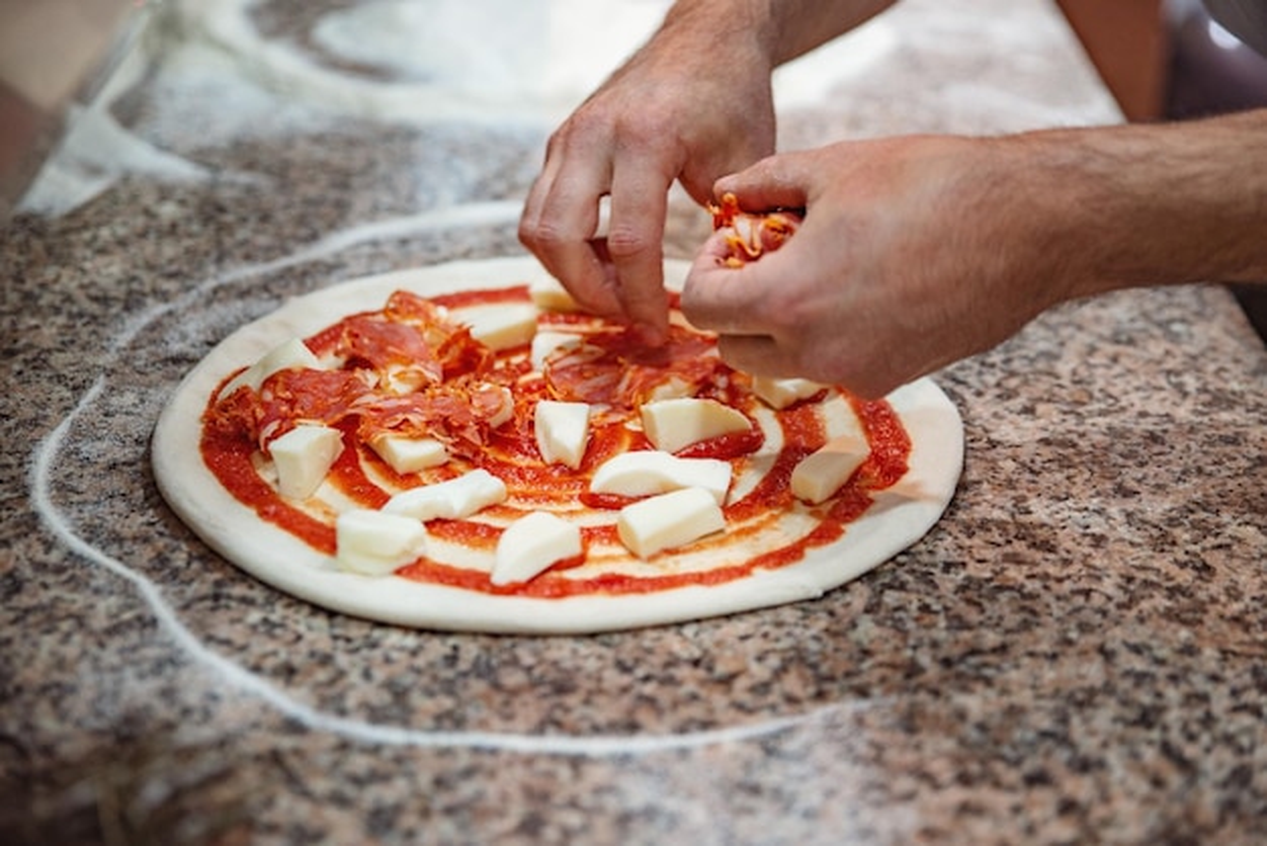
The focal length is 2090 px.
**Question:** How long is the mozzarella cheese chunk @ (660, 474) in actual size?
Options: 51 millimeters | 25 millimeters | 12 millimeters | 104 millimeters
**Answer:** 51 millimeters

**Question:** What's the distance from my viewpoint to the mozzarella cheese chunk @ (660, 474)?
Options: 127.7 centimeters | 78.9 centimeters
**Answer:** 78.9 centimeters

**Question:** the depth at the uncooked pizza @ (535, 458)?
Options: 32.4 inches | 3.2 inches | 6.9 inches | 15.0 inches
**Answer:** 32.4 inches

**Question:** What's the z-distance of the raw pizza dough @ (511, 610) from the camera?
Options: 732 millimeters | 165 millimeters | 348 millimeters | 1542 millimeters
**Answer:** 732 millimeters

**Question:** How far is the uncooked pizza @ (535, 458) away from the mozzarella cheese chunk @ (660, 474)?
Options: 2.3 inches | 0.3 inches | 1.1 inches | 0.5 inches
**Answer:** 2.3 inches

